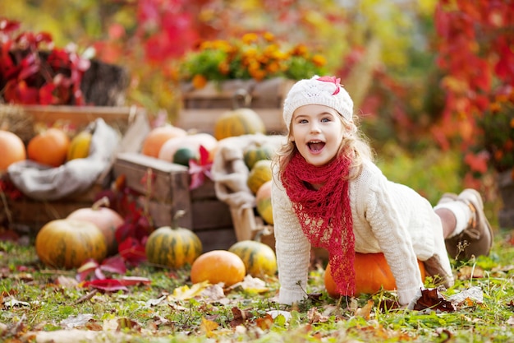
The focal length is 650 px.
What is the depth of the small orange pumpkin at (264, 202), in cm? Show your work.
Edges: (269, 180), (270, 225)
True size ≈ 27.9 cm
Size in the image = √((270 - 269)² + (225 - 180)²) = 45 px
Depth = focal length × true size / size in the image = 650 × 27.9 / 45 = 403.0 cm
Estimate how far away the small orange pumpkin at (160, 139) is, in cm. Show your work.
Edges: (143, 154), (177, 127)
True size ≈ 34.3 cm
Size in the image = √((177 - 143)² + (154 - 127)²) = 43 px
Depth = focal length × true size / size in the image = 650 × 34.3 / 43 = 518.5 cm
